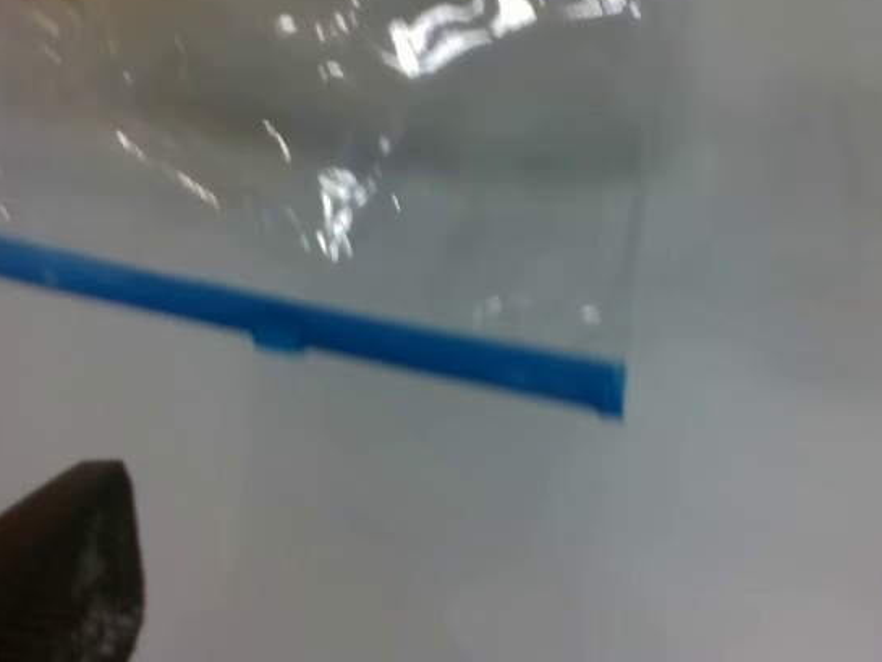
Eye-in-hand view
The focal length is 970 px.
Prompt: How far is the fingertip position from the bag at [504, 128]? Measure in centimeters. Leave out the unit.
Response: 13.2

